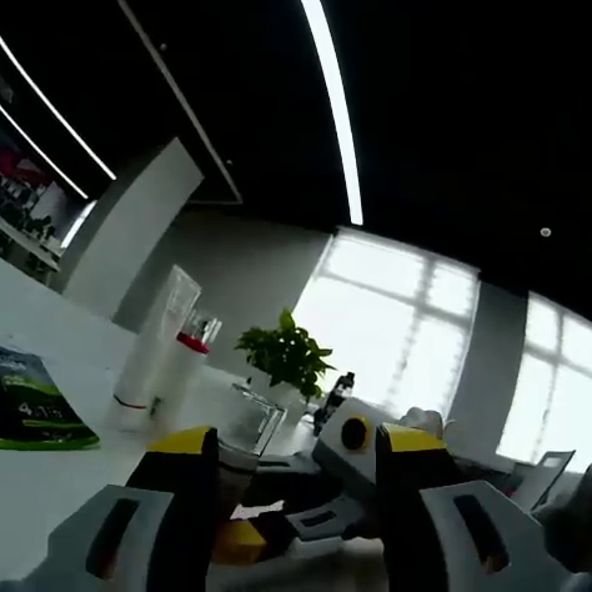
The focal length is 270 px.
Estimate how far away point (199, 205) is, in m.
3.29
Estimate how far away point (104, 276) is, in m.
2.00
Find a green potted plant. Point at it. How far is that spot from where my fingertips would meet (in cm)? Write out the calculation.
Where the fingertips would meet: at (285, 408), depth ≈ 12.4 cm
Green potted plant: at (285, 354), depth ≈ 93.6 cm
Forward = object depth - fingertip depth = 93.6 - 12.4 = 81.2 cm
Right of the fingertips ≈ -1.8 cm
Down from the fingertips ≈ 11.8 cm
Total distance = √(forward² + right² + down²) = √(81.2² + (-1.8)² + 11.8²) = 82.1 cm
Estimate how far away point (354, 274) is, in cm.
261.5
